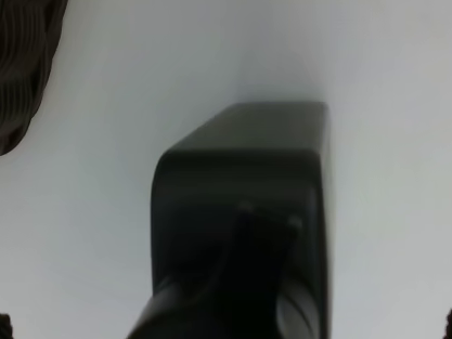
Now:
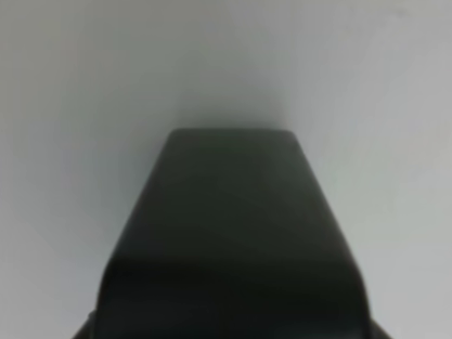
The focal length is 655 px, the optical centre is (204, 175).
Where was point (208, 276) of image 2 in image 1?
[270, 168]
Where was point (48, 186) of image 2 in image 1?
[138, 150]
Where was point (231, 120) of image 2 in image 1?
[287, 99]
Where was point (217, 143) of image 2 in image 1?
[276, 111]
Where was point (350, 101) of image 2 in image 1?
[385, 85]
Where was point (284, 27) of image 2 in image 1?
[333, 24]
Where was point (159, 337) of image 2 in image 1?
[237, 203]
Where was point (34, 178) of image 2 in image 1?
[128, 142]
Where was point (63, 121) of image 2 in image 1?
[153, 97]
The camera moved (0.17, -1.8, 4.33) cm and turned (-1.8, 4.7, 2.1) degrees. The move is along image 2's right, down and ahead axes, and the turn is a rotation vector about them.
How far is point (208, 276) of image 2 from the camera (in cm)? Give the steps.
Same point in image 1: (270, 168)
Lens distortion: small
Without the rotation = (270, 168) rotated by (1.8, -4.7, -2.1) degrees = (215, 146)
Shift in y = 146 - 276 = -130 px
Pixels from centre = 146 - 175 = -29 px
Depth = (focal length × move down - pixels from centre × move ahead) / shift = (655 × (-1.8) - (-29) × 4.33) / (-130) = (-1179 - (-125.57)) / (-130) = -1053.43 / (-130) = 8.1 cm
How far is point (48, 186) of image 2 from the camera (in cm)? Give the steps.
Same point in image 1: (138, 150)
Lens distortion: small
Without the rotation = (138, 150) rotated by (1.8, -4.7, -2.1) degrees = (82, 132)
Shift in y = 132 - 186 = -54 px
Pixels from centre = 132 - 175 = -43 px
Depth = (focal length × move down - pixels from centre × move ahead) / shift = (655 × (-1.8) - (-43) × 4.33) / (-54) = (-1179 - (-186.19)) / (-54) = -992.81 / (-54) = 18.4 cm
